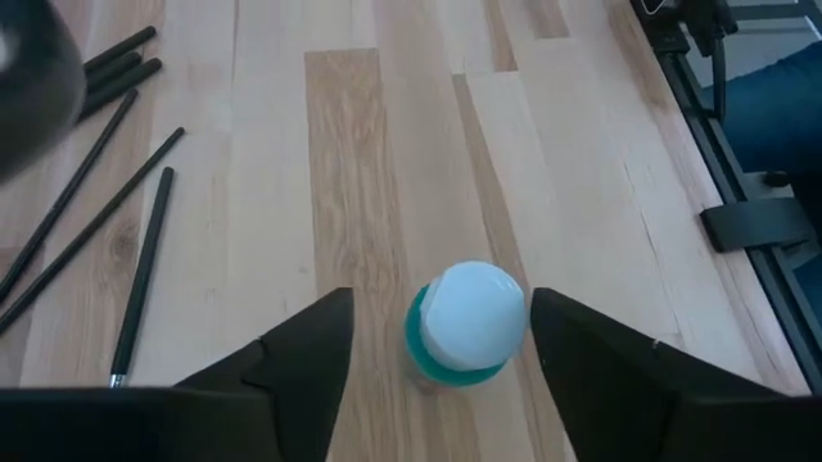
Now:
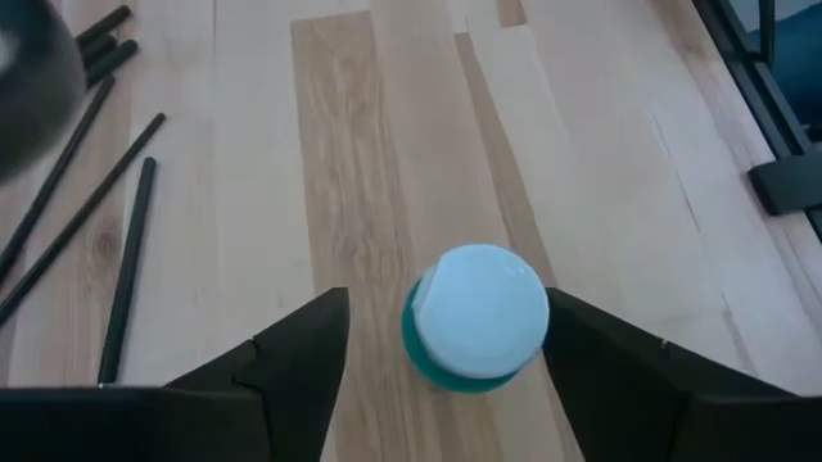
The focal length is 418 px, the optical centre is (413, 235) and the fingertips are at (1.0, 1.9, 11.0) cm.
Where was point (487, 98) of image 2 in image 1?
[479, 134]
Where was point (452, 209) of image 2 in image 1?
[444, 231]
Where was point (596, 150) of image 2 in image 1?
[572, 186]
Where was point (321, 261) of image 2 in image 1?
[324, 271]
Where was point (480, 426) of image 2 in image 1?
[462, 423]
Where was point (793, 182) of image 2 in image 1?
[737, 224]
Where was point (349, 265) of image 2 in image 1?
[350, 276]
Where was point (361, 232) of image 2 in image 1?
[361, 247]
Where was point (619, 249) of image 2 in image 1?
[588, 274]
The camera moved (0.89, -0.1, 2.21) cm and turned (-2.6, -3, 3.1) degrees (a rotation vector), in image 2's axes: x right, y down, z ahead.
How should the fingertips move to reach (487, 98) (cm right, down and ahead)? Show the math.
Same point in image 1: (479, 134)
Lens distortion: small
Corrected for the turn = (479, 134) rotated by (2.6, 3, -3.1) degrees = (496, 109)
Shift in y = 109 - 98 = 11 px
Pixels from centre = 109 - 235 = -126 px
Depth = (focal length * move down - pixels from centre * move ahead) / shift = (418 * (-0.1) - (-126) * 2.21) / 11 = (-41.8 - (-278.46)) / 11 = 236.66 / 11 = 21.5 cm
Right of the camera = (x - centre x) * depth / focal length = (487 - 413) * 21.5 / 418 = 3.8 cm
Down from the camera = (y - centre y) * depth / focal length = (98 - 235) * 21.5 / 418 = -7.0 cm
From the fingertips = (right, down, depth) - fingertips = (3.8, -7.0, 21.5) - (1.0, 1.9, 11.0) = (2.8, -8.9, 10.5) cm
Between the fingers? no
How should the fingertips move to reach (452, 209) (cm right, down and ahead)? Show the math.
Same point in image 1: (444, 231)
Lens distortion: small
Corrected for the turn = (444, 231) rotated by (2.6, 3, -3.1) degrees = (465, 210)
Shift in x = 465 - 452 = 13 px
Pixels from centre = 465 - 413 = 52 px
Depth = (focal length * move right - pixels from centre * move ahead) / shift = (418 * 0.89 - 52 * 2.21) / 13 = (372.02 - 114.92) / 13 = 257.1 / 13 = 19.8 cm
Right of the camera = (x - centre x) * depth / focal length = (452 - 413) * 19.8 / 418 = 1.8 cm
Down from the camera = (y - centre y) * depth / focal length = (209 - 235) * 19.8 / 418 = -1.2 cm
From the fingertips = (right, down, depth) - fingertips = (1.8, -1.2, 19.8) - (1.0, 1.9, 11.0) = (0.8, -3.1, 8.8) cm
Between the fingers? no
